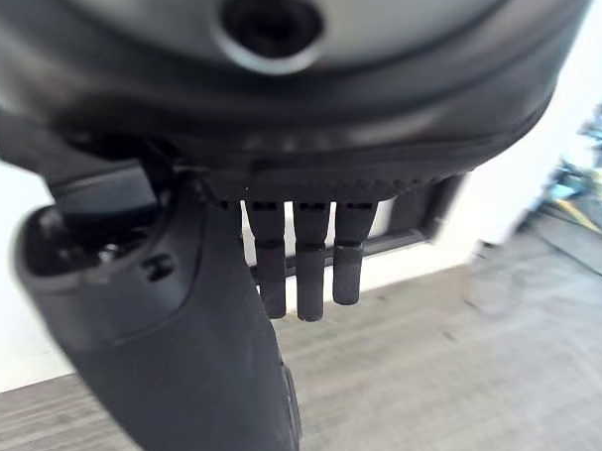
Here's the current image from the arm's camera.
(1) Where along the depth axis is the spot at pixel (64, 411), counting from the camera? (Unit: mm)
Solution: It's 565 mm away.
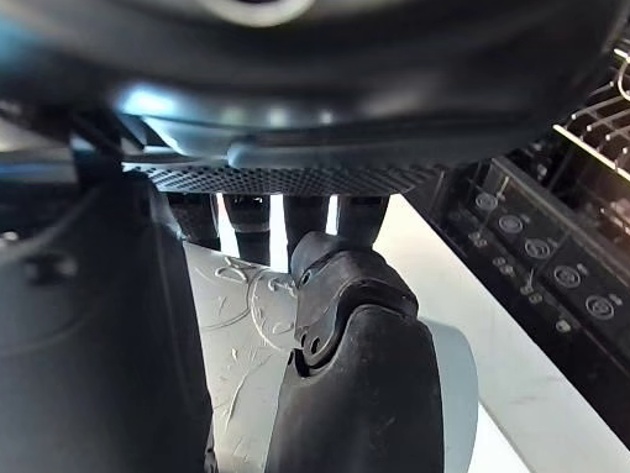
(2) Where along the depth axis is the spot at pixel (461, 200), counting from the camera? (Unit: mm)
Solution: It's 312 mm away.
